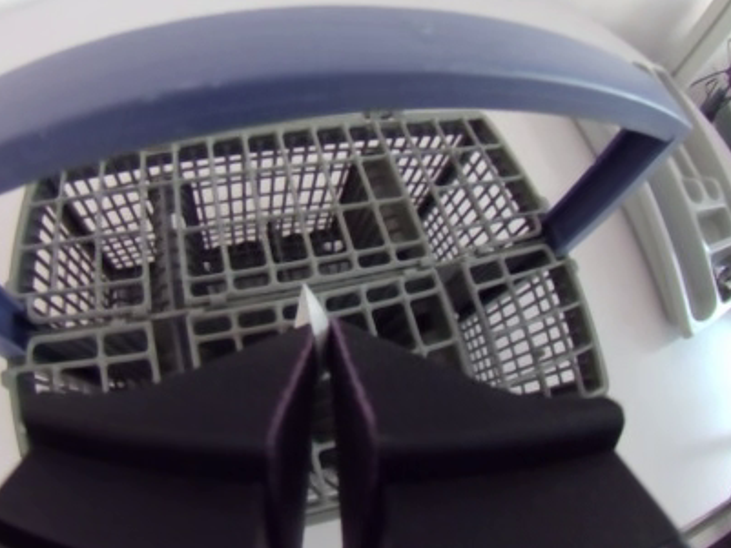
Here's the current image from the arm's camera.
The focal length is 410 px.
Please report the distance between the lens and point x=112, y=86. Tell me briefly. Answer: Roughly 3.7 centimetres from the viewpoint.
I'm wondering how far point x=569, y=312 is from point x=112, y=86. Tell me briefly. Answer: 18.2 centimetres
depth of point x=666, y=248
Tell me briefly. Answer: Depth: 31.4 centimetres.
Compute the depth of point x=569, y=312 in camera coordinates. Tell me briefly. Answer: About 16.8 centimetres from the camera.
